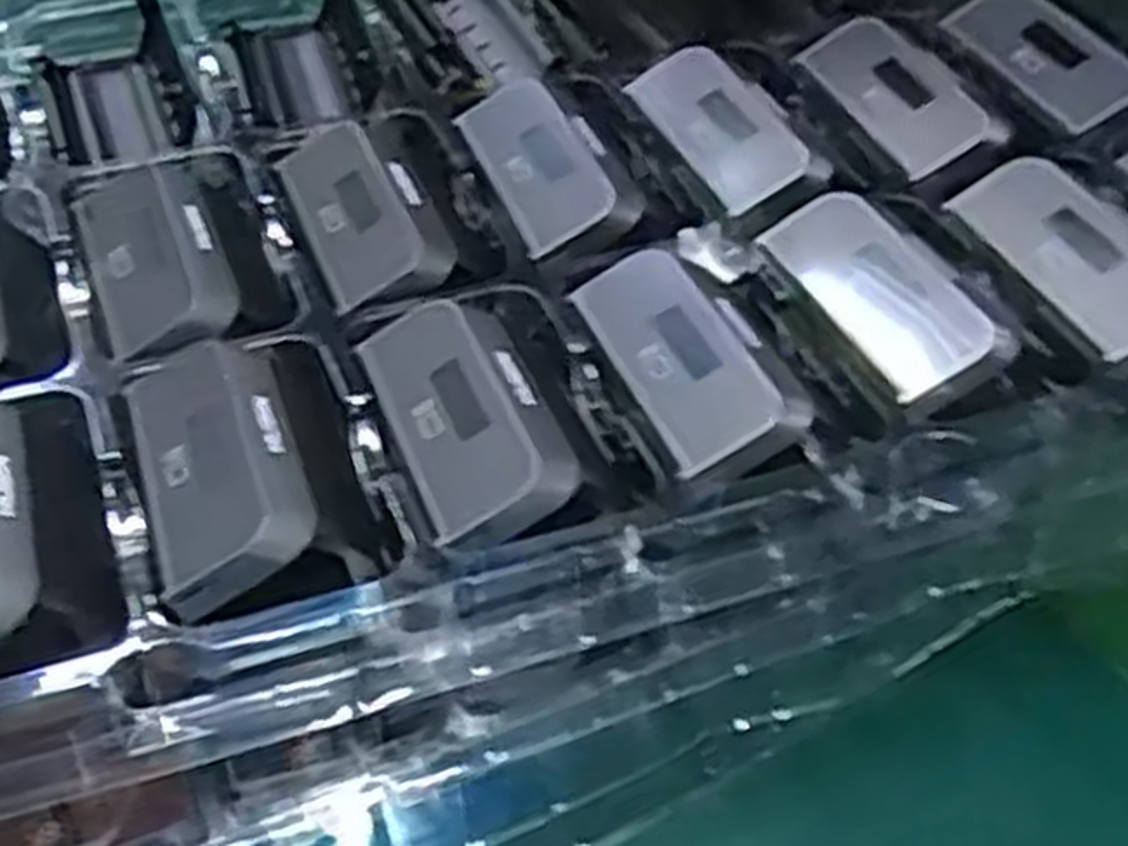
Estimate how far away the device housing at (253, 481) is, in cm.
29.2
